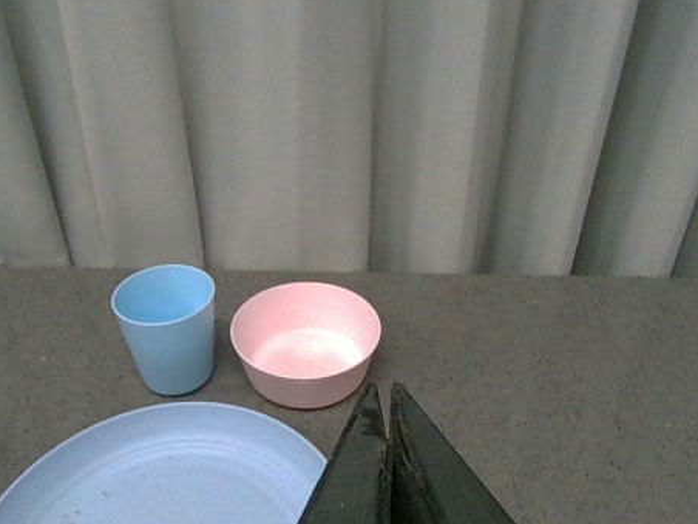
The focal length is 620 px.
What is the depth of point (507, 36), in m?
0.535
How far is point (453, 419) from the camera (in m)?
0.462
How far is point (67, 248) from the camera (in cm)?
64.7
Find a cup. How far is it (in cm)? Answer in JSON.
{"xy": [164, 303], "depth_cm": 50.0}
